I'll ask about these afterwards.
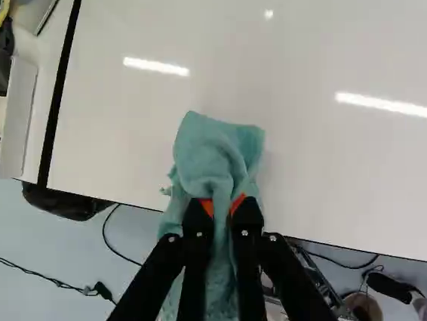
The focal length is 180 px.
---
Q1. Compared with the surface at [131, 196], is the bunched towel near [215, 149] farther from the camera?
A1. no

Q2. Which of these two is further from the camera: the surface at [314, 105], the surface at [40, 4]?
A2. the surface at [40, 4]

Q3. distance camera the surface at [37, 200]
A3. 31.4 inches

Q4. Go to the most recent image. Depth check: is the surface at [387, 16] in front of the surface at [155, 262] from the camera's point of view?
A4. no

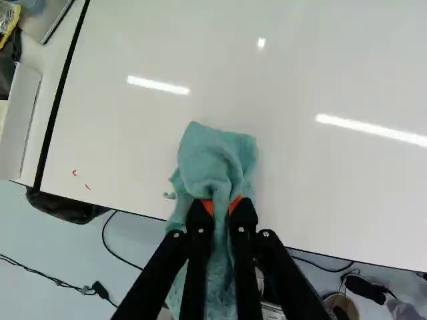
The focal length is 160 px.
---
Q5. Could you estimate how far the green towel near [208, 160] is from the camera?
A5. 5.6 inches

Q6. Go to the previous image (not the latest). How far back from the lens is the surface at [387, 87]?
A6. 10.1 inches

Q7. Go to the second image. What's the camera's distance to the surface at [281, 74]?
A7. 10.2 inches

